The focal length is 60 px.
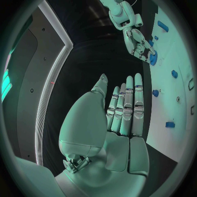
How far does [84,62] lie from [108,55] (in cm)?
36.8

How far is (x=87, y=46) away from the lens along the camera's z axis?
85.5cm

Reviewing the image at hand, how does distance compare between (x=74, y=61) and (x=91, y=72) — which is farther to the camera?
(x=74, y=61)

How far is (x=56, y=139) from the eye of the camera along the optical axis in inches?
26.72

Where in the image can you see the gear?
(153, 59)

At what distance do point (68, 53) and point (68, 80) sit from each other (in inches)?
27.97

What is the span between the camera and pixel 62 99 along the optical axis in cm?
77.2

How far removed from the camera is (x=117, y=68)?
0.596 m

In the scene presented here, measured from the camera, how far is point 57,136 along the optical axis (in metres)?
0.683

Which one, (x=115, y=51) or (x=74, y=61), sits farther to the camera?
(x=74, y=61)

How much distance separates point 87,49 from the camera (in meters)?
0.836

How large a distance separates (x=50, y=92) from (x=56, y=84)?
0.691 feet

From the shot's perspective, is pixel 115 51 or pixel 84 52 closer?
pixel 115 51

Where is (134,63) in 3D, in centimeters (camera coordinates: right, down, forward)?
(40.8, -33.3, 53.9)

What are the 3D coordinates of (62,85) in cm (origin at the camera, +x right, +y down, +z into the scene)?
(-66.6, -17.9, 84.8)

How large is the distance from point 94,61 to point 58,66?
892mm

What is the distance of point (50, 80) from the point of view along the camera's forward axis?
89.2cm

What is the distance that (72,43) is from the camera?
1033 millimetres
